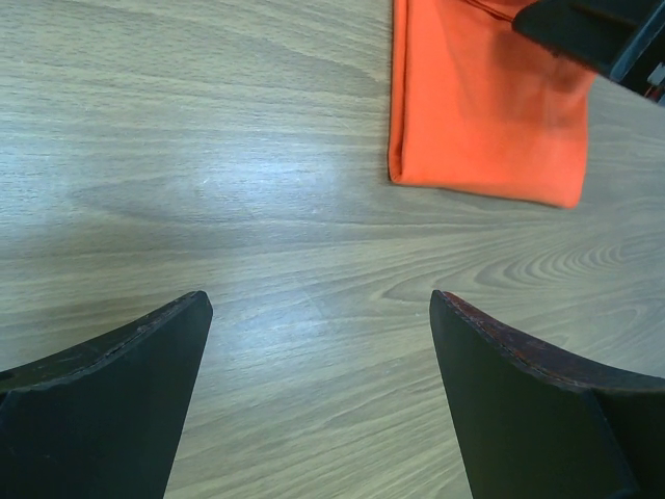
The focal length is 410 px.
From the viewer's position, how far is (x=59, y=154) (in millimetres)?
164

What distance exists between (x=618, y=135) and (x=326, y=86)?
0.354 metres

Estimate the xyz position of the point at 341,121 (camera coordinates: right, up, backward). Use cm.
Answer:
(0.3, 7.8, -23.6)

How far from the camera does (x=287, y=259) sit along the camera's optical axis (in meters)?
0.223

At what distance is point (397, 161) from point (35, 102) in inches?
7.20

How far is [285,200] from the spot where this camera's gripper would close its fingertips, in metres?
0.087

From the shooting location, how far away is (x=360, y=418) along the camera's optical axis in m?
0.258

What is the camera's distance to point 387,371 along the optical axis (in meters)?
0.268

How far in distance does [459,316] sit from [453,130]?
176mm

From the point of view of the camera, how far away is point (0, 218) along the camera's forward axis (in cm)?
15.6

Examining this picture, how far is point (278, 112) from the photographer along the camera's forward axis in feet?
0.705

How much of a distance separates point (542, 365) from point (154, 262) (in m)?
0.165

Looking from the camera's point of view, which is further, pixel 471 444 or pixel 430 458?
pixel 430 458

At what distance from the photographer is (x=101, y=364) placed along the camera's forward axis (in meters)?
0.084

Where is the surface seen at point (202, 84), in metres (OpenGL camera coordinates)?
(-0.064, 0.081, -0.193)

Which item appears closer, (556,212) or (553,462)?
(553,462)

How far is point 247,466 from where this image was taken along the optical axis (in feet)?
0.718

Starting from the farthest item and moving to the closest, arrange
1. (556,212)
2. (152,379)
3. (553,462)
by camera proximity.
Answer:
1. (556,212)
2. (152,379)
3. (553,462)

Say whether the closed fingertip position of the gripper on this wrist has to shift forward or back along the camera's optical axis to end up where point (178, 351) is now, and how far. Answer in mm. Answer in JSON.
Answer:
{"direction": "back", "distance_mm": 27}

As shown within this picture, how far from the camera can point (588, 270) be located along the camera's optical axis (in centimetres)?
40.2

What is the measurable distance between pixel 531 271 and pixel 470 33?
0.197 meters

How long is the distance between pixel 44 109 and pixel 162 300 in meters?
0.092

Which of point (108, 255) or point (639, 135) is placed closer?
point (108, 255)

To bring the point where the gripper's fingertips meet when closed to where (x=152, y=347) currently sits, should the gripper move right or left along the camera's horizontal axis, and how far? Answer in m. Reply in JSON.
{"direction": "left", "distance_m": 0.042}

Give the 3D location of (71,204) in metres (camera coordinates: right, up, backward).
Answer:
(-0.110, 0.021, -0.168)

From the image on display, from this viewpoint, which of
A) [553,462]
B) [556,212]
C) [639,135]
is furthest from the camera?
[639,135]

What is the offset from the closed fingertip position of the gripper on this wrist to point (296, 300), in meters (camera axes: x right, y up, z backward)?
(-0.016, -0.009, -0.079)
